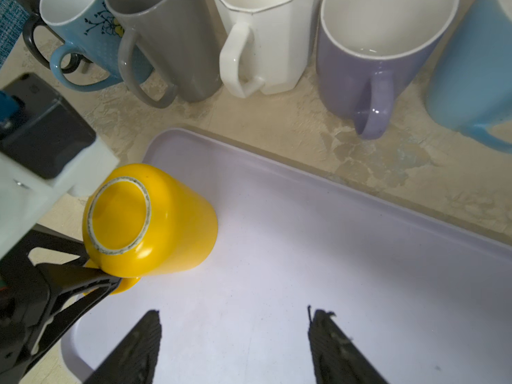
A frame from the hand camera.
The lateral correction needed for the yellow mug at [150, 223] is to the left.
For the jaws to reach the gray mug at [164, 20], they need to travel 2 in to the left, 5 in up and 7 in forward.
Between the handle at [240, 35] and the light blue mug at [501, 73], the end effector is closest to the handle.
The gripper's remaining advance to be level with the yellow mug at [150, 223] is 3 in.
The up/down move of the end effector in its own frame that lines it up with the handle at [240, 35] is 4 in up.
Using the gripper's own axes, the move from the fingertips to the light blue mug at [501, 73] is 7 in to the right, 3 in up and 4 in forward.
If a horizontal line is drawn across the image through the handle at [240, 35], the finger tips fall below it.
